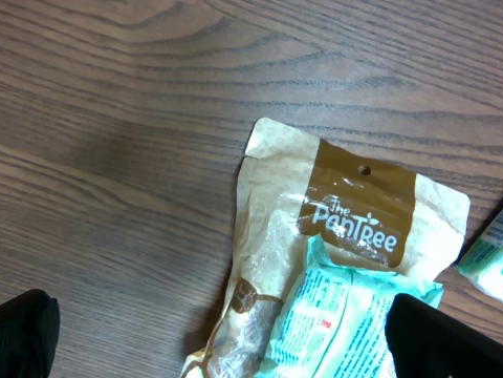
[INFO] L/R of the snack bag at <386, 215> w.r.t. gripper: right
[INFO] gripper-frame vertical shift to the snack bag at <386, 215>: down 34 millimeters
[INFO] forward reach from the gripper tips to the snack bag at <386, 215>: 111 millimeters
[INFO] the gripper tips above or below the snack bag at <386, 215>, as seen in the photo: below
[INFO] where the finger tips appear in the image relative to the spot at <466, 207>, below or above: below
